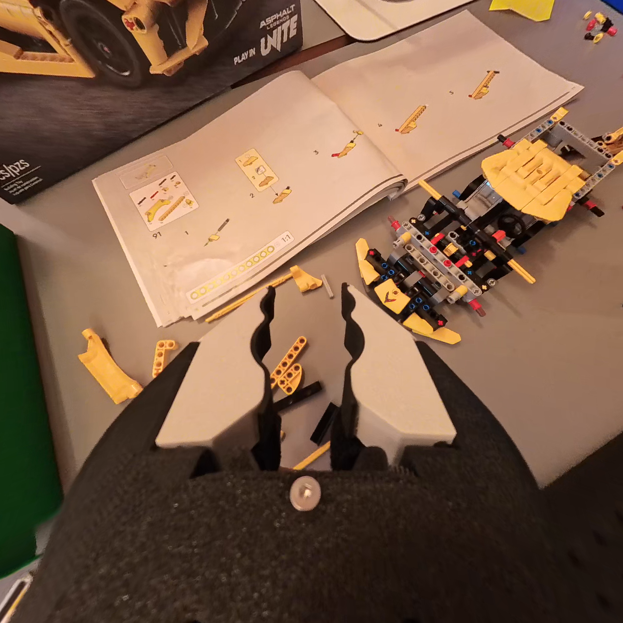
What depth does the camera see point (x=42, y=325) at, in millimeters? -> ~234 millimeters.
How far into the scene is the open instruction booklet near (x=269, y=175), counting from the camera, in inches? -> ~10.6 inches.
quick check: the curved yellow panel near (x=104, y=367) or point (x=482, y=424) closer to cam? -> Point (x=482, y=424).
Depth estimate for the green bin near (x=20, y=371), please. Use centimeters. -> ~20.3 centimeters.
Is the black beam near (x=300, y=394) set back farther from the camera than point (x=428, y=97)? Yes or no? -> No.
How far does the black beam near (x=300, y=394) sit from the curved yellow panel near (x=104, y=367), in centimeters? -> ~16.4 centimeters.
